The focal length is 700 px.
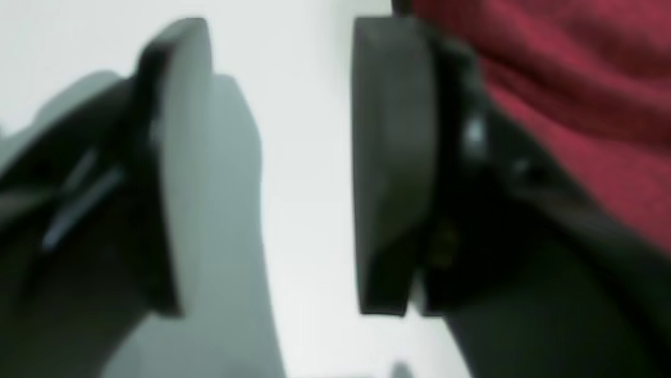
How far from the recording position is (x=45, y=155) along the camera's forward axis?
0.272ft

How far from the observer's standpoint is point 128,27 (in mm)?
160

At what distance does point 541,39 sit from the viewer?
16.9 cm

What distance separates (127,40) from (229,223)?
0.050 metres

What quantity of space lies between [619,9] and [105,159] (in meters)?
0.143

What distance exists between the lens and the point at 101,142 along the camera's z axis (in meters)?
0.085

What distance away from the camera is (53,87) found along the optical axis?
0.153 meters

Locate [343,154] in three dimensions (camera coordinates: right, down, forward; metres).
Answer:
(0.002, -0.009, 0.170)

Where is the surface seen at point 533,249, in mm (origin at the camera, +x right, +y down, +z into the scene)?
(21, 6, 77)

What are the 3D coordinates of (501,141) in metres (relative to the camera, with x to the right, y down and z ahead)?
(0.020, -0.006, 0.087)

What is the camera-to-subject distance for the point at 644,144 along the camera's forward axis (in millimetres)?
179

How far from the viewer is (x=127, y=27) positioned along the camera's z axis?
0.160 m

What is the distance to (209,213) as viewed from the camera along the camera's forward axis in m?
0.158

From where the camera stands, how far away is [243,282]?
0.158 meters
